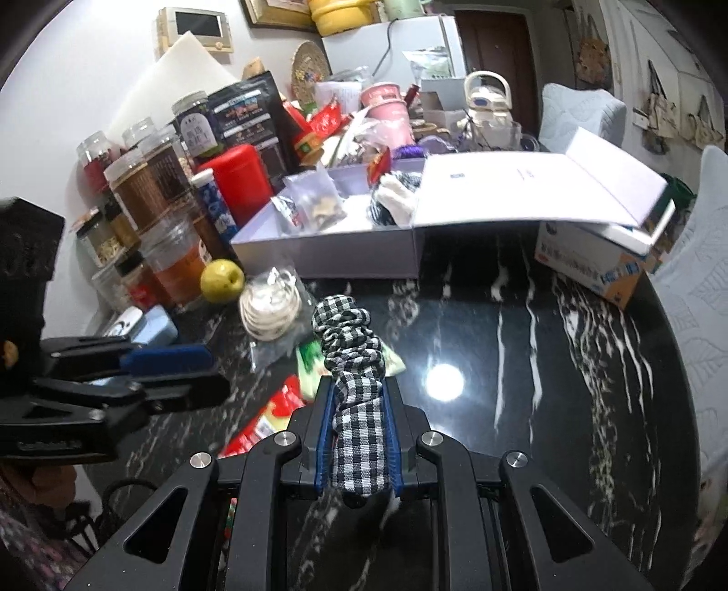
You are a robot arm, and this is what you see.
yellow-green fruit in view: Yes
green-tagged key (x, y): Not in frame
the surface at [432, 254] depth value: 30 centimetres
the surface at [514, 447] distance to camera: 14 centimetres
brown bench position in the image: Not in the image
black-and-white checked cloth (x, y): [346, 328]
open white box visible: Yes
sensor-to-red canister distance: 35 centimetres
